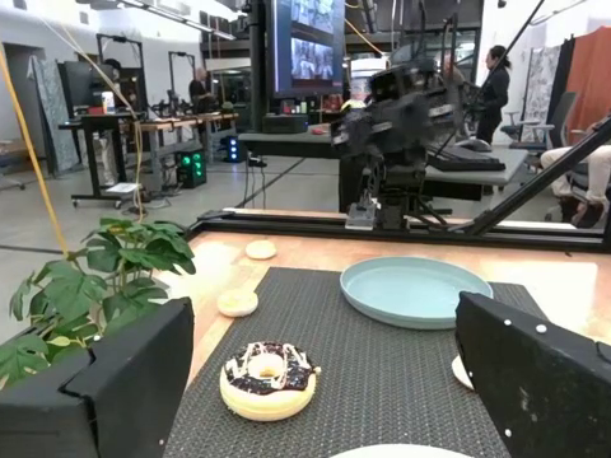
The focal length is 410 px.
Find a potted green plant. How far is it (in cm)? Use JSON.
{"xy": [80, 304], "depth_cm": 34.8}
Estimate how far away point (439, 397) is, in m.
0.359
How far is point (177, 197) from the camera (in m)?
4.135
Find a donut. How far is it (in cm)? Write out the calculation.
Location: (270, 373)
Edge pixels: (220, 381), (316, 381)
Apparent span = 316 - 220 = 96 px
Real span ≈ 8.1 cm
Depth = focal length × real span / apparent span = 410 × 8.1 / 96 = 34.6 cm
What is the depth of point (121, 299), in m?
0.381
